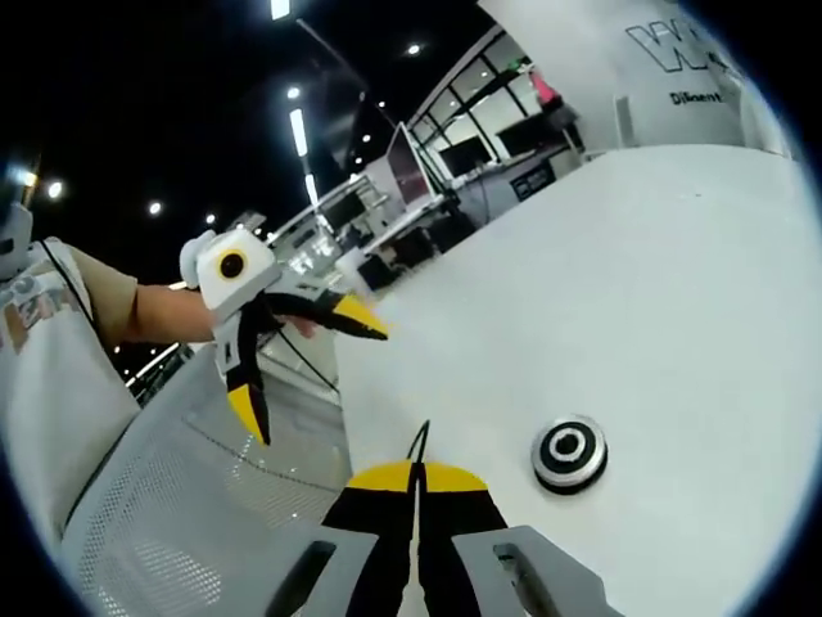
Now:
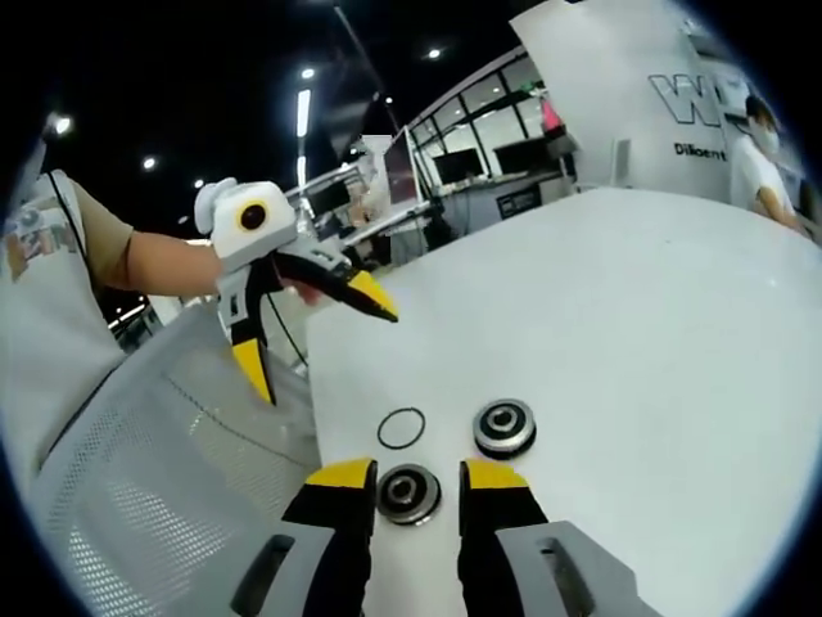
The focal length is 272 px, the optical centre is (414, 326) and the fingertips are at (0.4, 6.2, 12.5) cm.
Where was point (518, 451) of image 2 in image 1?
[588, 483]
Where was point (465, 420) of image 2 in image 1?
[517, 450]
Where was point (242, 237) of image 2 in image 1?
[226, 286]
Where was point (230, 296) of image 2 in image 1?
[224, 343]
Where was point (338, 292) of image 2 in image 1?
[329, 320]
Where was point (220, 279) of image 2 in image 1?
[215, 328]
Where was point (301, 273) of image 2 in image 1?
[292, 308]
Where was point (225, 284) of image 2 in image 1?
[219, 332]
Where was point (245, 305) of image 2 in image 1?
[238, 351]
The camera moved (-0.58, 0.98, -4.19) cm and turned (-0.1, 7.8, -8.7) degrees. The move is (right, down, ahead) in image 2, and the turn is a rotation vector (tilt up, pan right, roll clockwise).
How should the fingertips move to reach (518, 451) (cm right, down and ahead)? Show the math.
Match in image 1: (588, 483)
Lens distortion: too large to triangulate
Depth ≈ 15.3 cm
Right of the camera ≈ 6.7 cm
Down from the camera ≈ 8.1 cm
From the fingertips = (right, down, depth) - fingertips = (6.7, 8.1, 15.3) - (0.4, 6.2, 12.5) = (6.3, 1.9, 2.8) cm
Between the fingers? no
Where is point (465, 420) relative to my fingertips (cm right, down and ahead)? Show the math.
Match in image 1: (517, 450)
Lens distortion: too large to triangulate
Depth ≈ 20.2 cm
Right of the camera ≈ 4.0 cm
Down from the camera ≈ 7.4 cm
From the fingertips = (right, down, depth) - fingertips = (4.0, 7.4, 20.2) - (0.4, 6.2, 12.5) = (3.6, 1.2, 7.7) cm
Between the fingers? no
